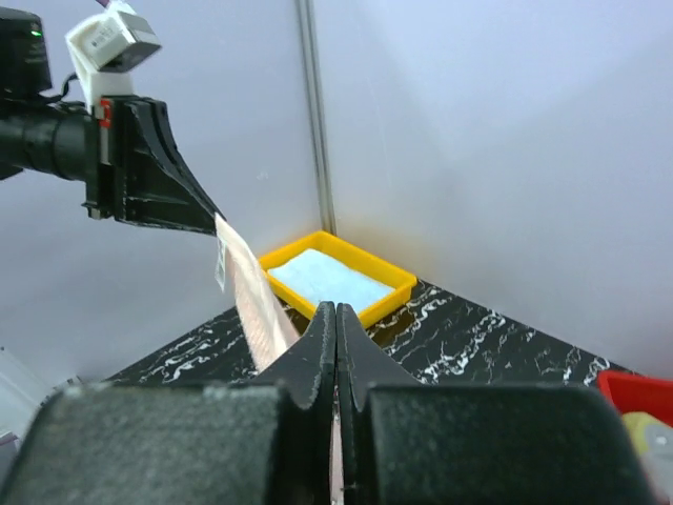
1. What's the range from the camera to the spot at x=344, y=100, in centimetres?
98.6 centimetres.
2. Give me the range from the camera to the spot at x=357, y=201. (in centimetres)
Approximately 111.1 centimetres.
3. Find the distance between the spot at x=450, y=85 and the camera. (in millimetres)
It's roughly 774 millimetres from the lens.
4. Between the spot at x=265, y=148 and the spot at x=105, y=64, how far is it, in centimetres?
About 71.4 centimetres apart.
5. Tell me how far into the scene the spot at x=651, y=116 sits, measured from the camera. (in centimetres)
That's 57.7 centimetres.
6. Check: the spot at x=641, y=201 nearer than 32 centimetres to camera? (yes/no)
No
